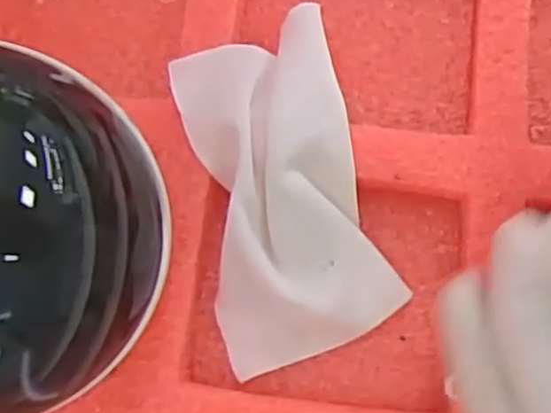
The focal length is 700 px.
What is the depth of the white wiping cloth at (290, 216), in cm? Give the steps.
Edges: (228, 44), (328, 350)
True size ≈ 8.1 cm
Size in the image = √((328 − 228)² + (350 − 44)²) = 322 px
Depth = focal length × true size ÷ size in the image = 700 × 8.1 ÷ 322 = 17.6 cm
